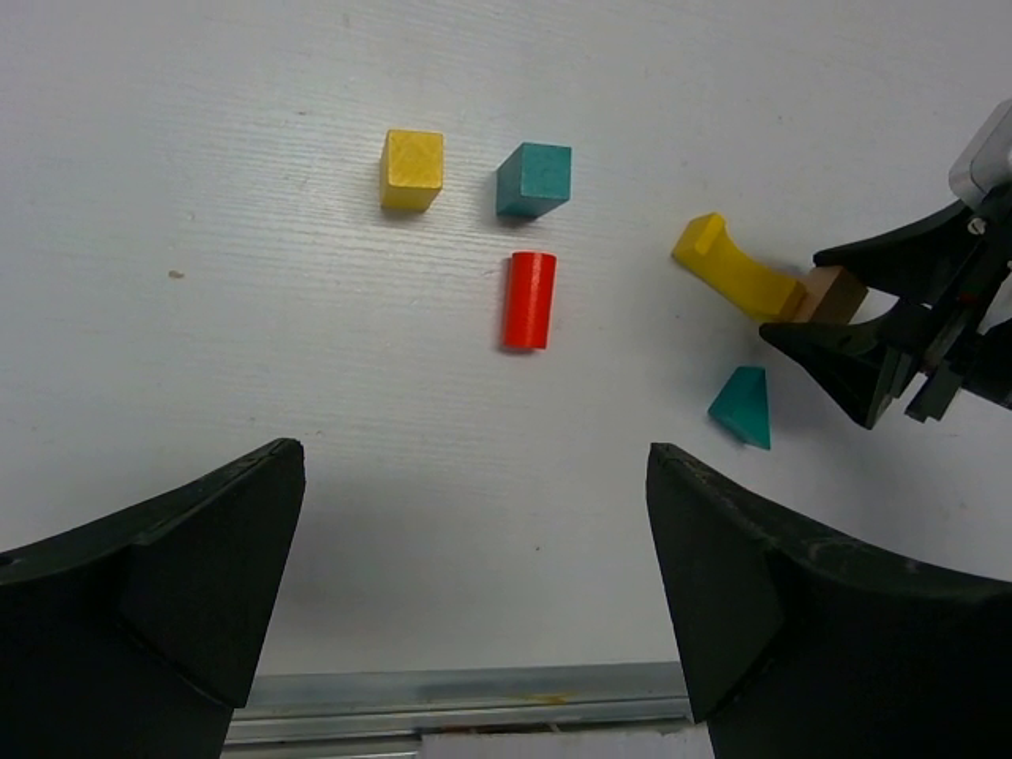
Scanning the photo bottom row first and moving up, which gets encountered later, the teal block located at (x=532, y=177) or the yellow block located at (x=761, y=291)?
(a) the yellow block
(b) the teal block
(b)

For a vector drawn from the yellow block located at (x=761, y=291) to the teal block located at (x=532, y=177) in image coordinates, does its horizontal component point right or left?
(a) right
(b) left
(b)

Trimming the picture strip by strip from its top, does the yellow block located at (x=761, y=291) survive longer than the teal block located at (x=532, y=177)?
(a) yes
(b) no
(a)

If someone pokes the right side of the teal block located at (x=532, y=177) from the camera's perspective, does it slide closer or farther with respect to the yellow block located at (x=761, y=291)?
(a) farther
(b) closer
(a)

